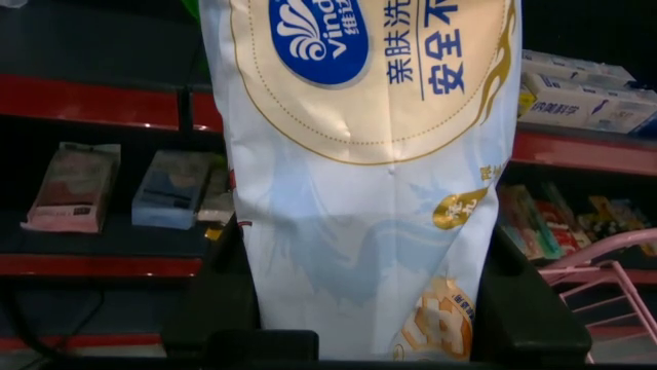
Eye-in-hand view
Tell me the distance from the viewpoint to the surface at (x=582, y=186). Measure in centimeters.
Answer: 95.0
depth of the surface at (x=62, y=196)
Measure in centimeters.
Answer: 64.4
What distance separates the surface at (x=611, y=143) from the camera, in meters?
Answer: 0.458
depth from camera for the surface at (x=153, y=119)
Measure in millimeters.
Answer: 360
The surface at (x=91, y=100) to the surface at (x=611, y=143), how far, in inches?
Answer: 25.1
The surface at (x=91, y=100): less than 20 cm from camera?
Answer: No.
